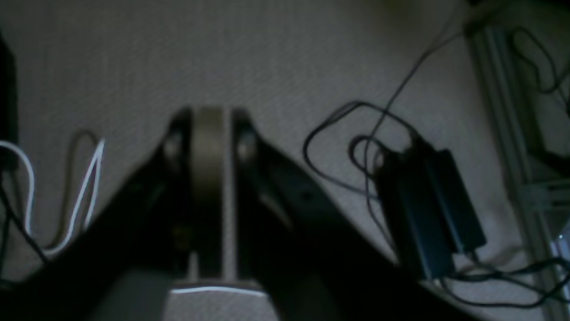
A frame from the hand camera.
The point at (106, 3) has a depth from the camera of 55.8cm.
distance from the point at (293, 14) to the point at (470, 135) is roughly 35.5cm
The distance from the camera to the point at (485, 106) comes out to 76.8cm.
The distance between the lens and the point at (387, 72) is 71.8cm.
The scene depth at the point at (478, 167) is 74.0cm.
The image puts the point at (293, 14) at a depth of 66.8cm.
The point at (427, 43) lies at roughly 75.7cm from the camera.
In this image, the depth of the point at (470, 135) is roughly 74.7cm.
